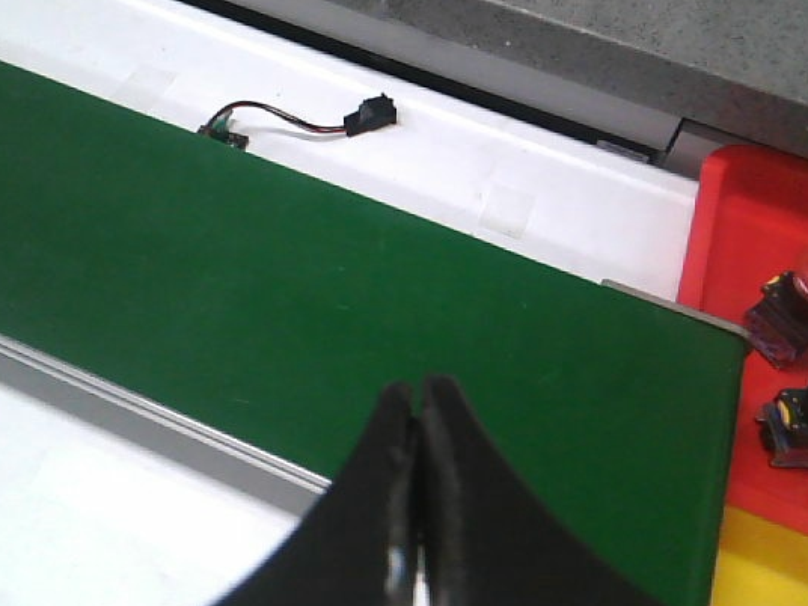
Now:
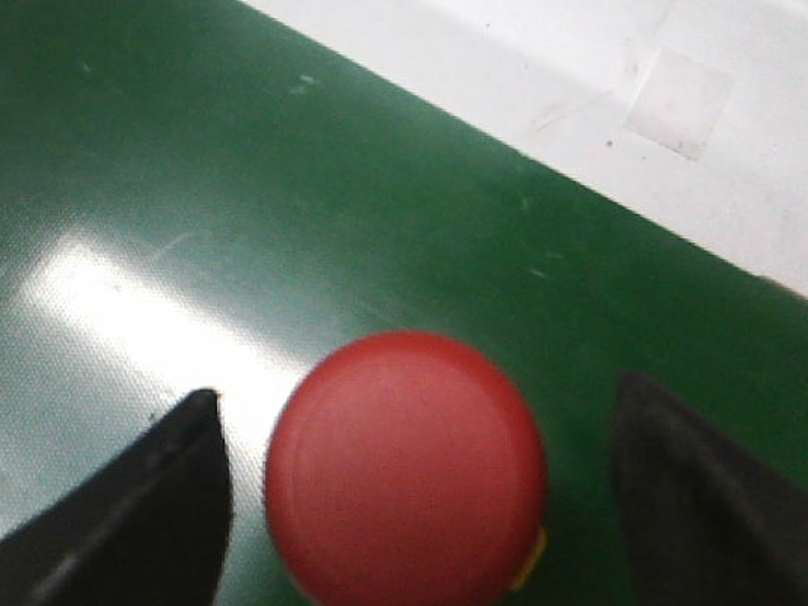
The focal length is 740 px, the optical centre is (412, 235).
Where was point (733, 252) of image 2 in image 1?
hidden
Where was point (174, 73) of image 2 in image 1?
[241, 196]
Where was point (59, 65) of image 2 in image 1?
[181, 197]
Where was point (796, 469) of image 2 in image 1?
[563, 338]
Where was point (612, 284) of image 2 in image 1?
[470, 270]
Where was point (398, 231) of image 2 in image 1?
[363, 256]
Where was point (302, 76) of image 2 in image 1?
[306, 192]
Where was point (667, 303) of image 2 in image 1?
[496, 276]
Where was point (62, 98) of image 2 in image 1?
[185, 211]
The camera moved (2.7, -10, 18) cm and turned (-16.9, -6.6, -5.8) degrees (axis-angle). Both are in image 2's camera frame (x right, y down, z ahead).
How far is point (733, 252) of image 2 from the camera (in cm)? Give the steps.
Same point in image 1: hidden, so can't triangulate
Depth by eye ≈ 26.2 cm
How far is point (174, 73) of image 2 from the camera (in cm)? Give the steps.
Same point in image 1: (241, 196)
Lens distortion: small
Corrected for the turn = (241, 196) rotated by (16.9, 6.6, 5.8) degrees = (338, -44)
Parallax in x = 338 − 174 = 164 px
Pixels from centre = 338 − 412 = -74 px
Depth = (focal length × move right − pixels from centre × move ahead) / parallax = (740 × 2.7 − (-74) × 18) / 164 = (1998 − (-1332)) / 164 = 3330 / 164 = 20.3 cm
